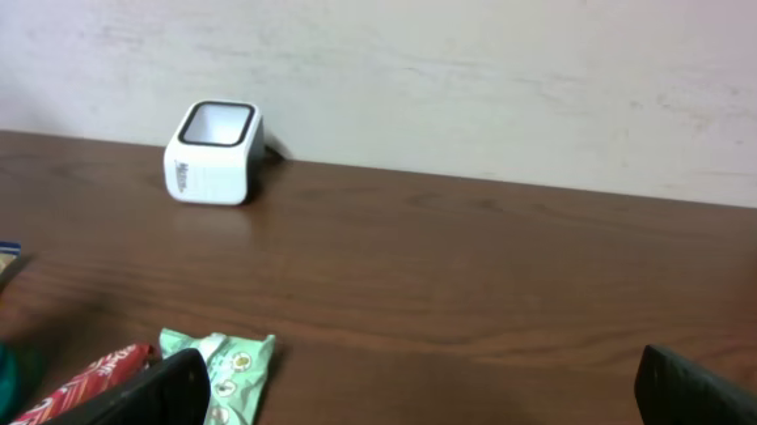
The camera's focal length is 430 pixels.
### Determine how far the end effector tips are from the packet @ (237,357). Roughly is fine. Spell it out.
Twenty centimetres.

